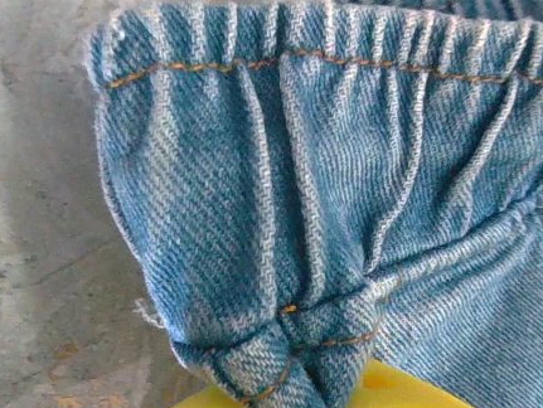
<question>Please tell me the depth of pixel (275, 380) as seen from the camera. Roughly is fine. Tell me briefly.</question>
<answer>Along the camera's viewing axis, pixel (275, 380) is 7 centimeters out.</answer>
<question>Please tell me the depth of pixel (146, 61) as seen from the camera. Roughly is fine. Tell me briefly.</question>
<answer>Along the camera's viewing axis, pixel (146, 61) is 8 centimeters out.</answer>
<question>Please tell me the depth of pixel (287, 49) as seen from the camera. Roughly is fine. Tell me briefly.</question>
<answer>Along the camera's viewing axis, pixel (287, 49) is 9 centimeters out.</answer>
